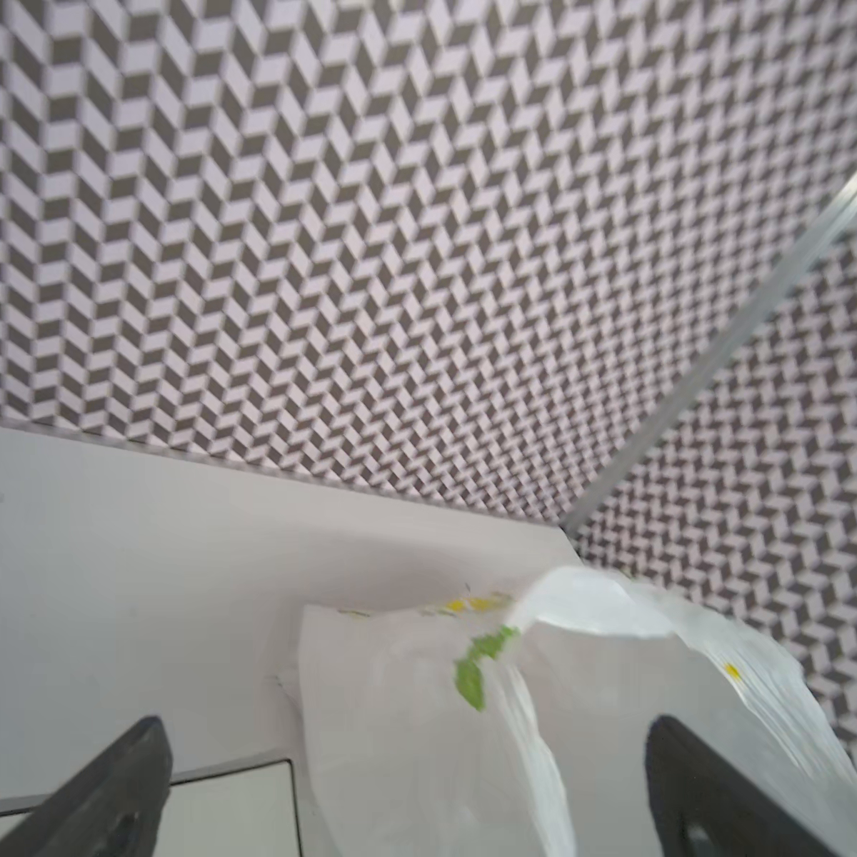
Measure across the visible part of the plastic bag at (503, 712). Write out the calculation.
True span ~ 35.4 cm
Endpoints: (303, 712), (822, 712)
Span in the image = 822 - 303 = 519 px
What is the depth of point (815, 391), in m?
0.68
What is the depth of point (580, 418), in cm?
82.2
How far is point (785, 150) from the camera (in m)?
0.62
